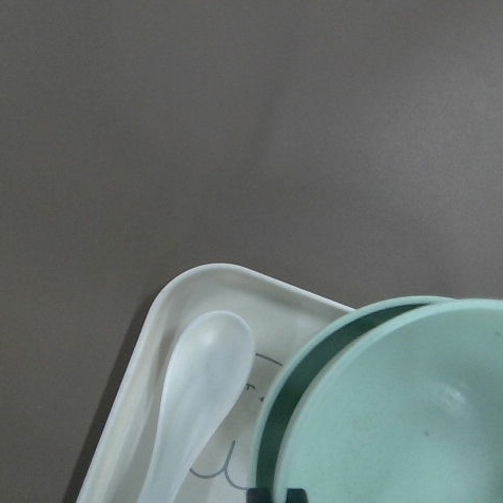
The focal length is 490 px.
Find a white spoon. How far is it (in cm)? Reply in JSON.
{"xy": [199, 386], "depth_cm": 22.3}
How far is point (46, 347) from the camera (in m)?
0.229
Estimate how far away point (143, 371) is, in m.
0.227
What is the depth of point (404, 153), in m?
0.255
